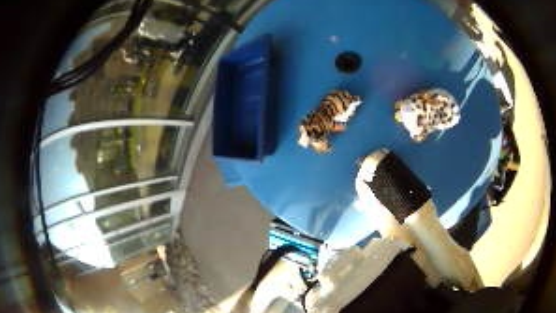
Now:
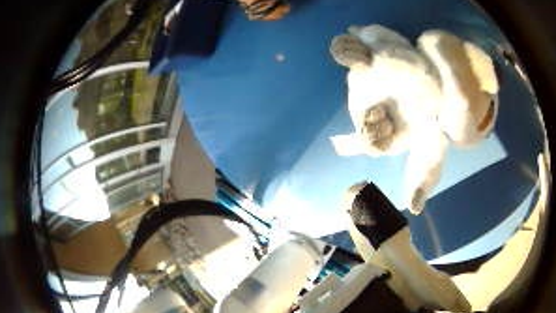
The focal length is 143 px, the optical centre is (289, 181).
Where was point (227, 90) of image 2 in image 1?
[291, 178]
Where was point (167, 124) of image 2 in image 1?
[177, 177]
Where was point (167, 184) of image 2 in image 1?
[176, 234]
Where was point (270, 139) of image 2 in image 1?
[323, 204]
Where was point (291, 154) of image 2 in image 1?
[334, 210]
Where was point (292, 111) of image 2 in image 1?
[334, 192]
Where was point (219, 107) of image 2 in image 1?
[285, 187]
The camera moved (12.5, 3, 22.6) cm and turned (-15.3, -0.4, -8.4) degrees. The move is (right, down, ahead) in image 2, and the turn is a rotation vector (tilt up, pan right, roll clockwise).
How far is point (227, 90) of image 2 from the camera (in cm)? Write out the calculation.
Match in image 1: (291, 178)
Lens distortion: too large to triangulate
Depth ≈ 20.7 cm
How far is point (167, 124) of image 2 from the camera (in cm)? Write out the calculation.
Match in image 1: (177, 177)
Lens distortion: too large to triangulate
Depth ≈ 172.5 cm
